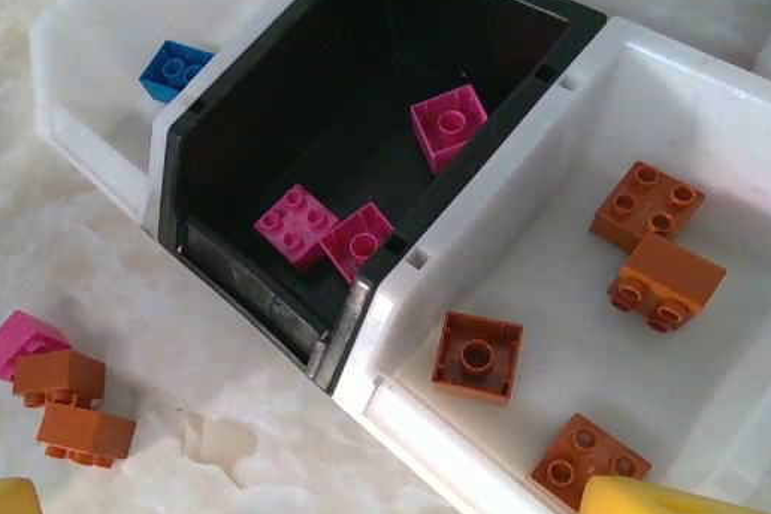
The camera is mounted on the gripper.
With image x growing to the right, if the target is the blue lego @ (177,63) and the gripper is at the orange lego @ (475,365), is the error (target x minus gripper x) positive or negative? Negative.
If the items were listed from top to bottom as they appear in the image, would the blue lego @ (177,63) come before the orange lego @ (475,365)? Yes.
If I poke the left side of the blue lego @ (177,63), as seen in the image, does it move closer to the orange-brown lego @ (584,451)? Yes.
Would a leftward sideways sweep of the gripper, in the camera's view, be the direction that could clip the orange lego @ (475,365)? No.
